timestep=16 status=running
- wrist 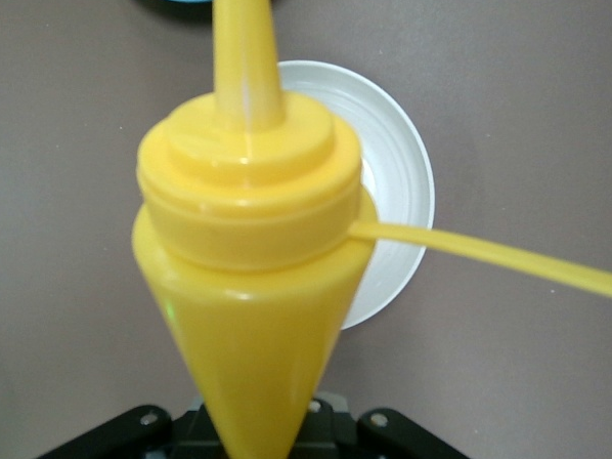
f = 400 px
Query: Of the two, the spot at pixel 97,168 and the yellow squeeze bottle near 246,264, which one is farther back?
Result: the spot at pixel 97,168
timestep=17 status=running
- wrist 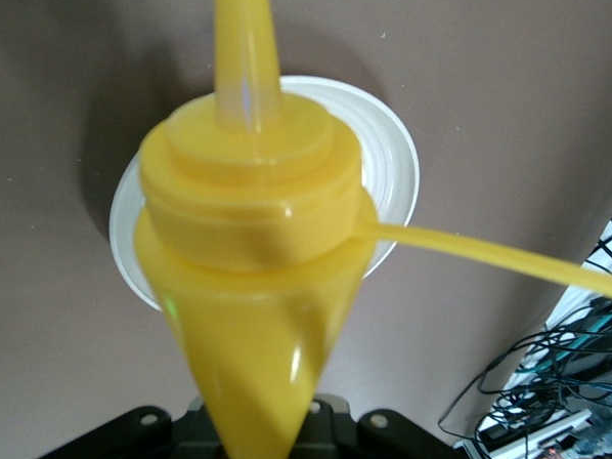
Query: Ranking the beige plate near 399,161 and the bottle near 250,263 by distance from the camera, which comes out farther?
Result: the beige plate
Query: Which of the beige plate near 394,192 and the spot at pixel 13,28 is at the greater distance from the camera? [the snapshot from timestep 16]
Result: the spot at pixel 13,28
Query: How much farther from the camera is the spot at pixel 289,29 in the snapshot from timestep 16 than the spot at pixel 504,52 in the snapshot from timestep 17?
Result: 4.6 centimeters
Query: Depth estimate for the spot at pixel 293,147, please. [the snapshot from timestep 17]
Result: about 20.1 centimeters
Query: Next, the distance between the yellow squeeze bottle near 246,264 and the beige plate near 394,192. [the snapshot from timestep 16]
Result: about 23.7 centimeters
